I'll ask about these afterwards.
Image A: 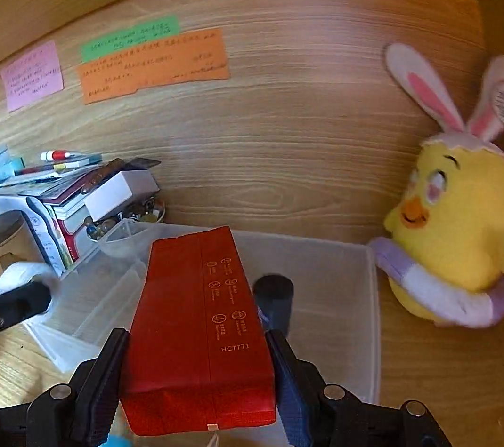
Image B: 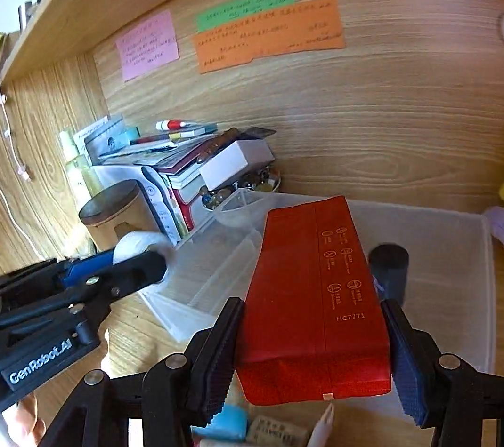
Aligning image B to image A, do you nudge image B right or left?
left
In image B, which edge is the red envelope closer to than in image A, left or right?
right
